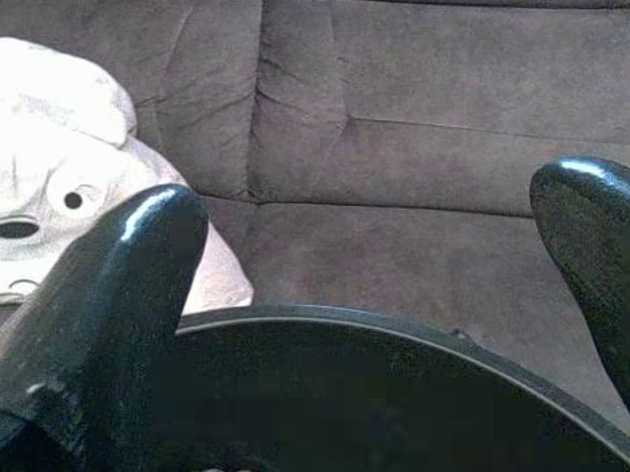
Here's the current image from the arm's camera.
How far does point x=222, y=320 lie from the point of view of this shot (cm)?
26.5
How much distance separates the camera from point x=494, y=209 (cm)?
82.9
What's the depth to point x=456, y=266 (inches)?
28.8
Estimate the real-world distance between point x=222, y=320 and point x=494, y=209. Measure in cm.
65.0
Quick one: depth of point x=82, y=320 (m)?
0.061
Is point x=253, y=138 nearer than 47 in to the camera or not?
Yes.
